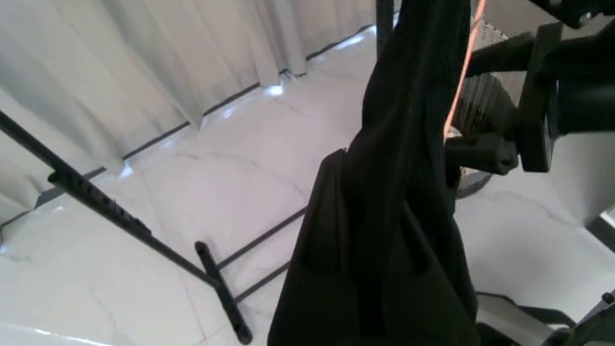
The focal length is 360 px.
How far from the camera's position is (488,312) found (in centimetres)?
80.5

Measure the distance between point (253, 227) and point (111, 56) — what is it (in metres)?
0.801

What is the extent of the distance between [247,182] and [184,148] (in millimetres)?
372

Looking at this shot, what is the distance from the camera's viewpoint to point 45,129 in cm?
132.3

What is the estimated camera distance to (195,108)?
1.604 m

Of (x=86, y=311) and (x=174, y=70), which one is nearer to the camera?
(x=86, y=311)

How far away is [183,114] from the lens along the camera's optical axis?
1.564m

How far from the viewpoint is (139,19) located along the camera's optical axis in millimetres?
1268

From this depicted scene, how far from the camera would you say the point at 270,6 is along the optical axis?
142.1cm

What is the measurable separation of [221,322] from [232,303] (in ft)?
0.226

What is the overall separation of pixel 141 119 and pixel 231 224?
635 mm

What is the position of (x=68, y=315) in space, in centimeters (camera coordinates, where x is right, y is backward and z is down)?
(-83.0, -126.0, 49.6)

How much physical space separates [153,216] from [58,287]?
0.406 meters

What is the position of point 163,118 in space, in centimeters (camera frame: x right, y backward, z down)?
(-63.4, -159.5, -23.9)

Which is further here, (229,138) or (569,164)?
(229,138)

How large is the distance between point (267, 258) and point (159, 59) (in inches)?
34.19

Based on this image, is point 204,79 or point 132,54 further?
point 204,79

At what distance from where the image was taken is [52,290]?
1.328m

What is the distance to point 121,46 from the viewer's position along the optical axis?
1289 millimetres

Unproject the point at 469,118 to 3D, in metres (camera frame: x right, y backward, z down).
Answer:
(0.598, -1.295, -0.200)

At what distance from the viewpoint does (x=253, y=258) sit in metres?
1.255
